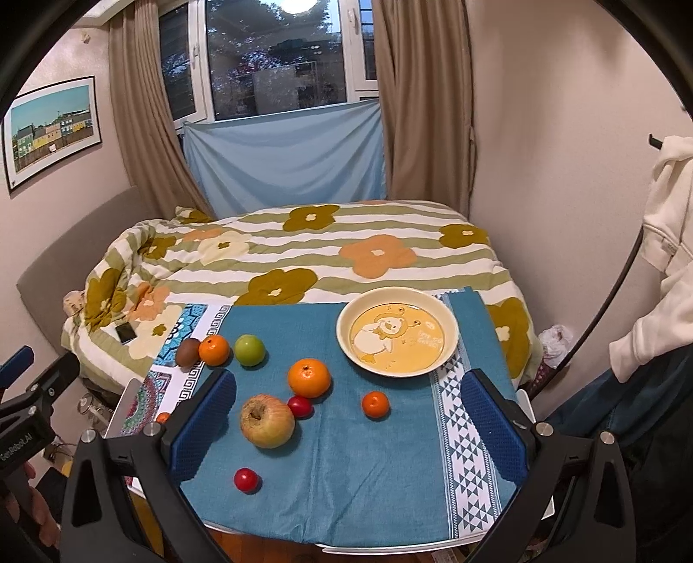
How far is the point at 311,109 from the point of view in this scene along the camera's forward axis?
4.211 ft

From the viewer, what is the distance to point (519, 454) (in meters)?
0.06

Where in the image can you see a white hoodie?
(667, 243)

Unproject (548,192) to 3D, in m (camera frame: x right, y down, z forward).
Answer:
(0.731, -0.378, 0.717)

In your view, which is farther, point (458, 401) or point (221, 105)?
point (221, 105)

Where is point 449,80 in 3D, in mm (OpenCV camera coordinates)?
(549, -1174, 1016)

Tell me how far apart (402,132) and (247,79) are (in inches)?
39.55

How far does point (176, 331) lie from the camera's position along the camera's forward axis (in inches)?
19.19

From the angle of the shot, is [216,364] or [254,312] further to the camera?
[254,312]

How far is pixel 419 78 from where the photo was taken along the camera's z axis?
1008 mm

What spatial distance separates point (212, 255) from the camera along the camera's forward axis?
3.558ft

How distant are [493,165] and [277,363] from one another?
1.30 meters

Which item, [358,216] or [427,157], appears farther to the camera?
[427,157]

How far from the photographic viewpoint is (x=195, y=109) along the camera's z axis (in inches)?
46.37

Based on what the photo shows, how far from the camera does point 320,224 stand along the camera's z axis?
1.21 m

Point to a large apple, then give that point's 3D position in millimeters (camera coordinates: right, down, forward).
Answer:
(267, 420), at (-98, 150, 283)

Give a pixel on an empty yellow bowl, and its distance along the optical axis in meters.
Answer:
[397, 336], 0.443 meters

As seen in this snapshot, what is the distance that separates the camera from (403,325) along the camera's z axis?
1.516 feet

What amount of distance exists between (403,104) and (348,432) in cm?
145.8

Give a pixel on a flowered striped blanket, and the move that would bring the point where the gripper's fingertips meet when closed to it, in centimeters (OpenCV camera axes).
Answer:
(303, 247), offset (-18.6, -23.4, 94.2)

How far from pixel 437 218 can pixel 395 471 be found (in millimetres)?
1159

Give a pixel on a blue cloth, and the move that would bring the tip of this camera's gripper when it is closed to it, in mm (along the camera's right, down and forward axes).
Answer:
(368,468), offset (24, 179, 151)
